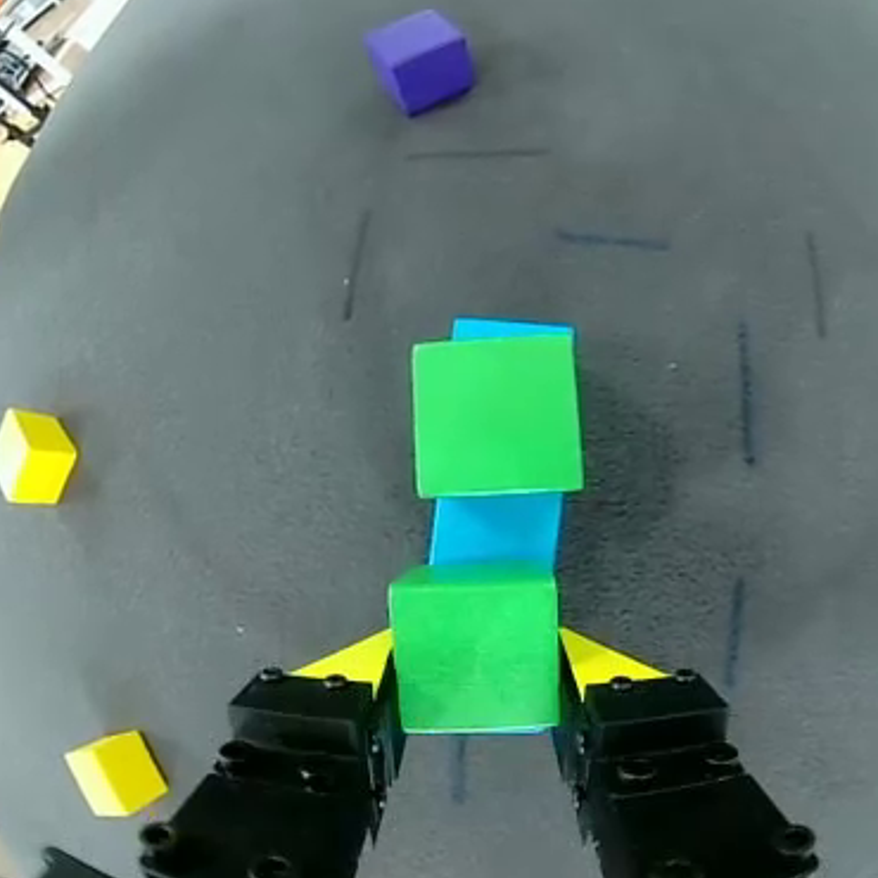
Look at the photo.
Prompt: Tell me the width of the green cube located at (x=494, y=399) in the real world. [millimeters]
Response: 30 mm

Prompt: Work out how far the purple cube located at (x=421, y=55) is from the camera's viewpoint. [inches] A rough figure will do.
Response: 5 in

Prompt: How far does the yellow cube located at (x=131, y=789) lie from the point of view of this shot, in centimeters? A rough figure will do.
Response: 12 cm

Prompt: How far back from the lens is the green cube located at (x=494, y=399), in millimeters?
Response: 92 mm

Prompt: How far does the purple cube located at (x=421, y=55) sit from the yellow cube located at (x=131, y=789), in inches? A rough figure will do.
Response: 12 in

